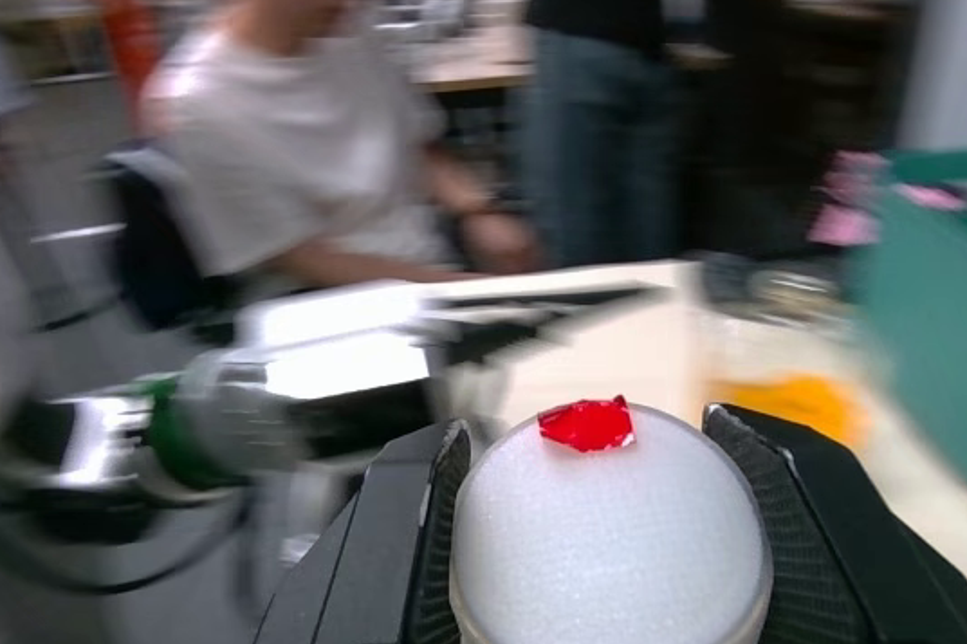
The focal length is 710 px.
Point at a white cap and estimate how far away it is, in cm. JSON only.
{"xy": [612, 588], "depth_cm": 7.5}
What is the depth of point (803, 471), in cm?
7.6
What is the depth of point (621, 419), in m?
0.090
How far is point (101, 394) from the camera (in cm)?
34.0
